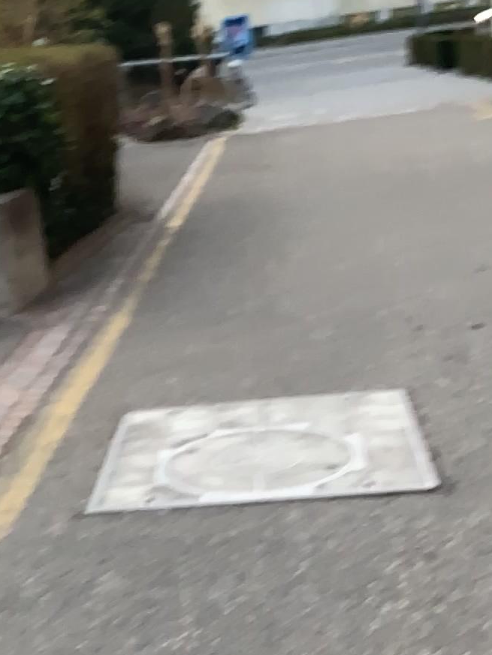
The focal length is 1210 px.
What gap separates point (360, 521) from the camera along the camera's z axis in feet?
11.7

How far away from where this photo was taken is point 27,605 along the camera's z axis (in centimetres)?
318

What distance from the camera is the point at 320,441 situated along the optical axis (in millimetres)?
4199

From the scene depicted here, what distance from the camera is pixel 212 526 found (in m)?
3.59

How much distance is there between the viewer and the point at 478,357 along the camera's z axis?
4987 millimetres

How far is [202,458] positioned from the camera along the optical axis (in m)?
4.13
